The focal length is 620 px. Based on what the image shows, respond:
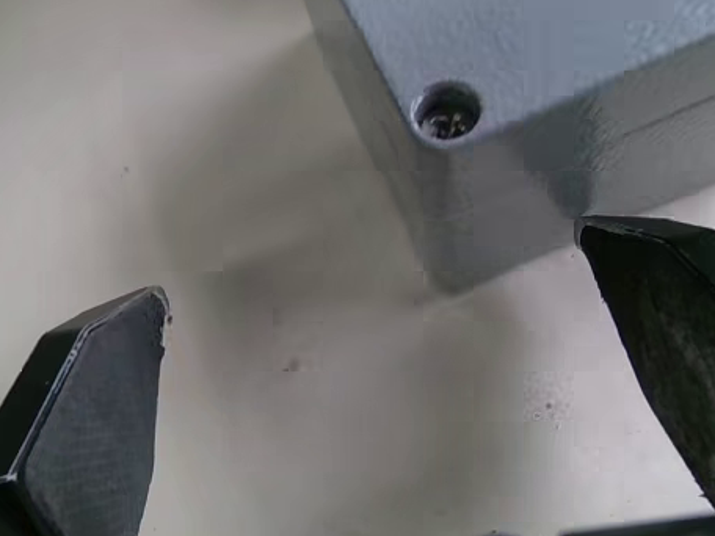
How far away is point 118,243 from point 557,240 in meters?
0.09

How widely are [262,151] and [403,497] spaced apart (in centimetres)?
7.4

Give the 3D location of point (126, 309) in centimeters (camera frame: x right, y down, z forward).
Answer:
(-3.4, 0.6, 8.8)

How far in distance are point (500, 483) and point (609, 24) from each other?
0.07 m

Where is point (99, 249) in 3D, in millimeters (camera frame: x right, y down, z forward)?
(-55, -4, 127)

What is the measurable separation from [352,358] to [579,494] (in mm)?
44

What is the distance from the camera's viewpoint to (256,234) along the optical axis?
125mm

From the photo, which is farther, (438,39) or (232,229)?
(232,229)

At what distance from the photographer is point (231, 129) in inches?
5.21

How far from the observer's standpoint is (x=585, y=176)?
3.34 inches

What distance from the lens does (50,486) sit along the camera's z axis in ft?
0.21

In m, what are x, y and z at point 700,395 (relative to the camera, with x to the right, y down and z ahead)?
(0.041, 0.015, 0.076)

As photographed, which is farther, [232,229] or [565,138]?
[232,229]

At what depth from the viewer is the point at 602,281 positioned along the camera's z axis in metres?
0.10

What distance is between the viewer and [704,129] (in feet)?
0.29

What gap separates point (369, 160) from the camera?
0.13 metres

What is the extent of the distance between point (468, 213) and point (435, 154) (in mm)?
16

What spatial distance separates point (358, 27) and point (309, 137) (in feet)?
0.20

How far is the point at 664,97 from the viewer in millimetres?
74

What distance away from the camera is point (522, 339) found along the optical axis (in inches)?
4.41

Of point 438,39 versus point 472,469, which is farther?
point 472,469
